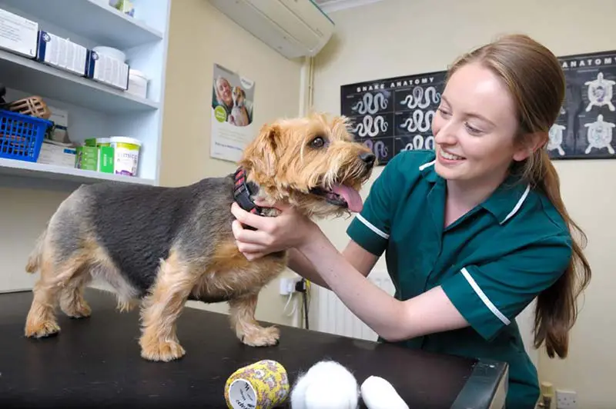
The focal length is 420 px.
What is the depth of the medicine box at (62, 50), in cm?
119.9
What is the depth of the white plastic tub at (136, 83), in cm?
150.2
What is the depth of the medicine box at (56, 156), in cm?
131.5
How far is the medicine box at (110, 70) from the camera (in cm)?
133.7
